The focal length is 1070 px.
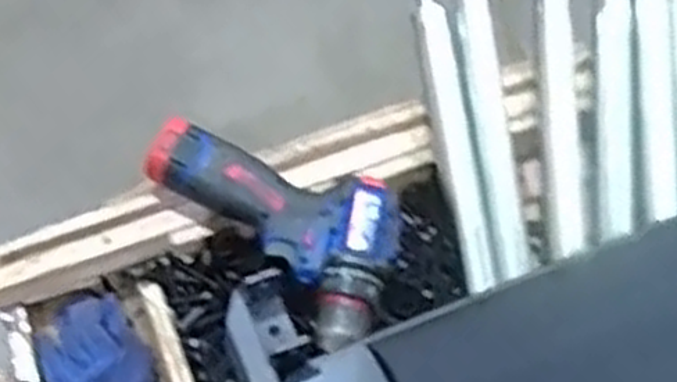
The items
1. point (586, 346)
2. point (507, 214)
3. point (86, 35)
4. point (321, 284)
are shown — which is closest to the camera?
point (586, 346)

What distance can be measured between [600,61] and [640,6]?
59 mm

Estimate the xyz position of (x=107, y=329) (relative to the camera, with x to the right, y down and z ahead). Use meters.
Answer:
(-0.189, 0.114, 0.860)

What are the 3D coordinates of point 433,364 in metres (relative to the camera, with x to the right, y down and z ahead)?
(0.044, 0.082, 0.508)

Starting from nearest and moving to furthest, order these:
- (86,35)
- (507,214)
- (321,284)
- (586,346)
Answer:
(586,346), (321,284), (507,214), (86,35)

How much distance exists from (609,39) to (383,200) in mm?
262

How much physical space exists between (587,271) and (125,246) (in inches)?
16.36

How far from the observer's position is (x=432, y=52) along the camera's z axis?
2.891 feet

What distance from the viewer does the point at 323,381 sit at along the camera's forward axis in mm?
497

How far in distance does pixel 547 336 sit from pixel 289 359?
126 millimetres

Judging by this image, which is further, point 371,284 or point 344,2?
point 344,2

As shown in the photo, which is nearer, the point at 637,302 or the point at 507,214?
the point at 637,302

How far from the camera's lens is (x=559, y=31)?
91.8 cm

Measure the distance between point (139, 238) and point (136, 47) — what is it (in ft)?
2.83

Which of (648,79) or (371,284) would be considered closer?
(371,284)

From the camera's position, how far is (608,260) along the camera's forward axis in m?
0.55

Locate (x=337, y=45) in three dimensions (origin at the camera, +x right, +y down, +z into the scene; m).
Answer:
(-0.001, -0.231, 1.695)

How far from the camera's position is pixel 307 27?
1.71 metres

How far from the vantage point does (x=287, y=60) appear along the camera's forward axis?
1687mm

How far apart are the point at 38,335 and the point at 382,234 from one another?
0.29 m

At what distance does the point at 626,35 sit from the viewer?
92.7 cm

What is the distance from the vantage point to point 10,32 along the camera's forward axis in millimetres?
1628

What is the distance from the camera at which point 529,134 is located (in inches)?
36.85
